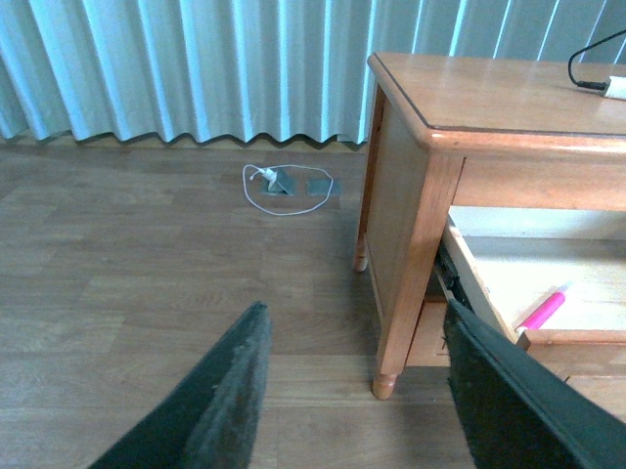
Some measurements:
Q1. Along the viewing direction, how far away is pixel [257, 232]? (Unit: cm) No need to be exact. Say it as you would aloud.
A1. one hundred twelve centimetres

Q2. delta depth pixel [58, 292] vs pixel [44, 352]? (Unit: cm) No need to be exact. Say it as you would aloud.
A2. thirteen centimetres

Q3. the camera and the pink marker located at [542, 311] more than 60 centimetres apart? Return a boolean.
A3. false

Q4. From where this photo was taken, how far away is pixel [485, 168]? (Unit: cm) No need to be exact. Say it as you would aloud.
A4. forty-one centimetres

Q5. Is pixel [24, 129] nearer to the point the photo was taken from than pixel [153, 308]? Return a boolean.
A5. false

